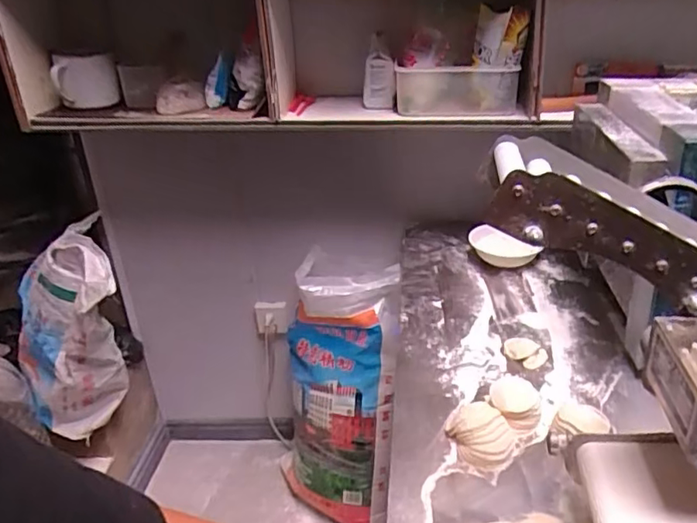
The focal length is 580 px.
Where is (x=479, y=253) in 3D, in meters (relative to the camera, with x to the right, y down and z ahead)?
(0.295, -0.017, 1.285)

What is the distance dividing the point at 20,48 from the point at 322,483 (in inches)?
49.50

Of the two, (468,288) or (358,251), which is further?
(358,251)

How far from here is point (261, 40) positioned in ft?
4.049

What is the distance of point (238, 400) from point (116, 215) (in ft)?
2.205

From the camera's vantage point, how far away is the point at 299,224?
1525 millimetres

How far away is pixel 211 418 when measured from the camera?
192.8 cm

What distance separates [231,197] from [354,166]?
1.188 feet

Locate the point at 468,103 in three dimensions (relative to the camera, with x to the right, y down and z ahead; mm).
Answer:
(245, -320, 1156)

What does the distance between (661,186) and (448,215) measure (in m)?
0.732

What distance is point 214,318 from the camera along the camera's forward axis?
178.9 centimetres

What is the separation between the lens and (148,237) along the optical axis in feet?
5.518

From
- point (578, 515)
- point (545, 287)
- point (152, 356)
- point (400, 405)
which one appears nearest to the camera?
point (578, 515)

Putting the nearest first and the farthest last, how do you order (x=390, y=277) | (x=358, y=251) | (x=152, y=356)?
(x=390, y=277), (x=358, y=251), (x=152, y=356)

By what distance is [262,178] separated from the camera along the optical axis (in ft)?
4.644

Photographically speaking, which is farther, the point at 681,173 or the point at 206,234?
the point at 206,234

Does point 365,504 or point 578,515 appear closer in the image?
point 578,515

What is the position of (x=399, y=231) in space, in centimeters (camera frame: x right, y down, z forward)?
(13.4, -7.9, 151.1)

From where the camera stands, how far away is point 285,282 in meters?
1.662

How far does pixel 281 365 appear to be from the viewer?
5.981 feet

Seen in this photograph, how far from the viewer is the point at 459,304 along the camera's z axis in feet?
3.774

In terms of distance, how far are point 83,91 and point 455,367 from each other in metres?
1.033

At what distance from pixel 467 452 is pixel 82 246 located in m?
1.013
